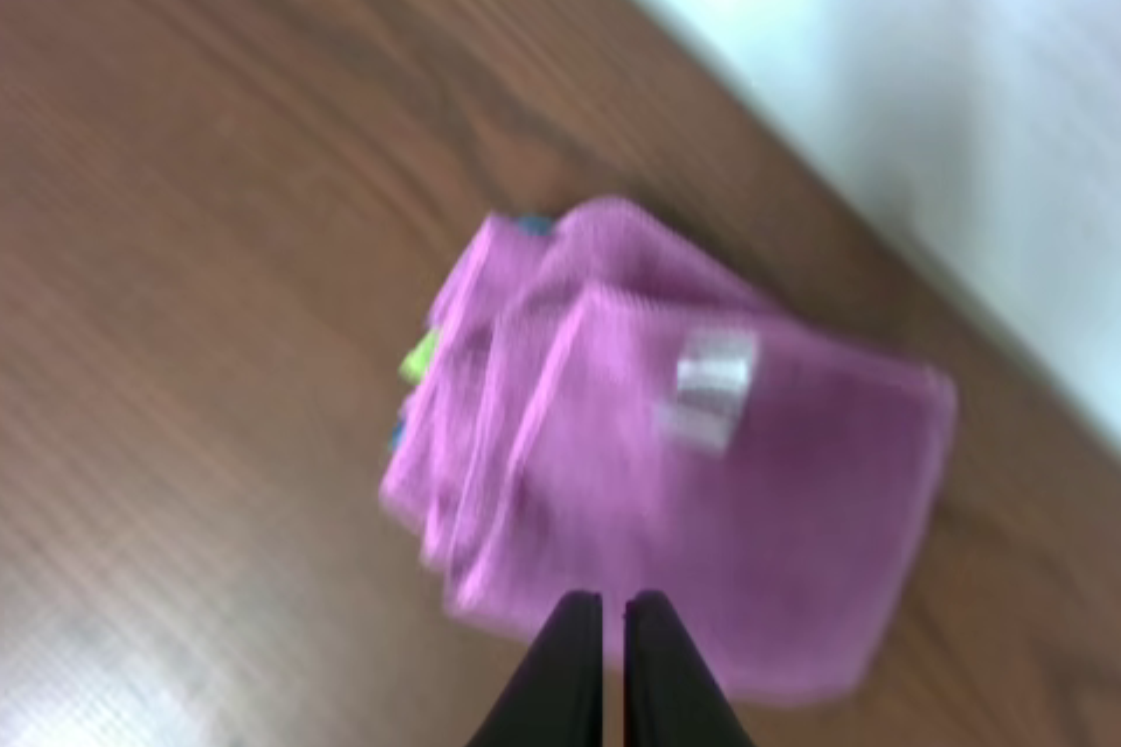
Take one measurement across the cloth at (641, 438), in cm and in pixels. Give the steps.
Real span ≈ 15.9 cm
Endpoints: (428, 378), (924, 519)
Apparent span = √((924 − 428)² + (519 − 378)²) = 516 px
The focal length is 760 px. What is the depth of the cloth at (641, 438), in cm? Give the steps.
Depth = focal length × real span / apparent span = 760 × 15.9 / 516 = 23.4 cm
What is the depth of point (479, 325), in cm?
25.3
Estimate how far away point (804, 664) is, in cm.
23.2
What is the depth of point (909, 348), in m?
0.365
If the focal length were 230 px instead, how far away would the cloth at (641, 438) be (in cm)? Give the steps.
Depth = focal length × real span / apparent span = 230 × 15.9 / 516 = 7.1 cm
